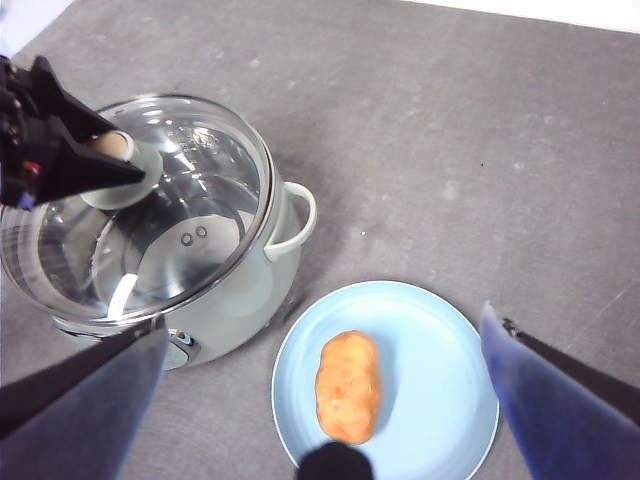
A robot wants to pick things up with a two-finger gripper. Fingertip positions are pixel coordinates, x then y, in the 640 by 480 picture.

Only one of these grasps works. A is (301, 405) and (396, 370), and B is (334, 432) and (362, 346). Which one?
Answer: A

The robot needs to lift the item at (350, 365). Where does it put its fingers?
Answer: [[306, 388], [393, 387]]

